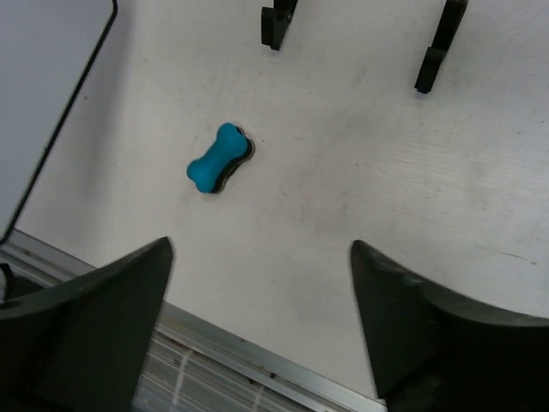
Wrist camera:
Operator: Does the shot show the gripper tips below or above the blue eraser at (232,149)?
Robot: below
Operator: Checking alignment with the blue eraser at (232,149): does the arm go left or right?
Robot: left
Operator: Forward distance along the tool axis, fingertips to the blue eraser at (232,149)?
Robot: 17.0 centimetres
